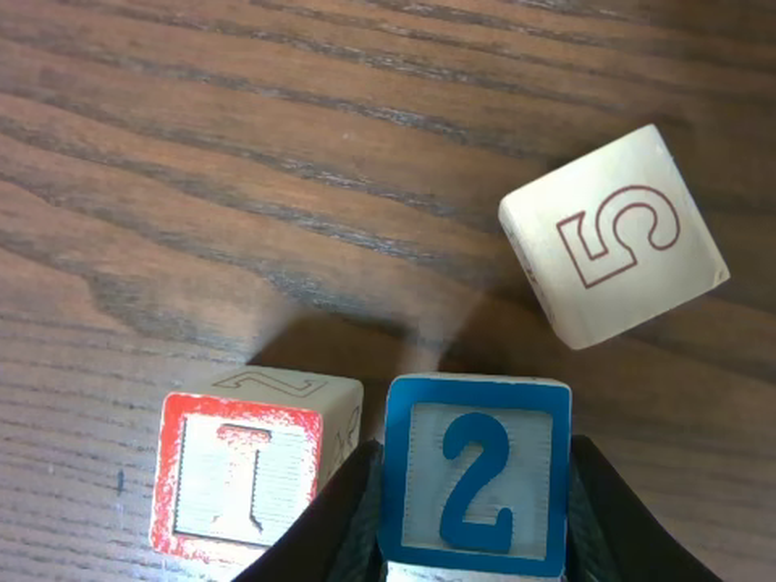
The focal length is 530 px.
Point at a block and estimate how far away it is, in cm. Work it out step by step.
Location: (607, 231)
Endpoints: (531, 280), (691, 200)
Size in the image = √((691 − 531)² + (280 − 200)²) = 179 px
True size ≈ 3.0 cm
Depth = focal length × true size / size in the image = 530 × 3.0 / 179 = 8.9 cm
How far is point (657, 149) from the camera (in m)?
0.09
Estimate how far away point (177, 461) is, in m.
0.09
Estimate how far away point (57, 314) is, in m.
0.13
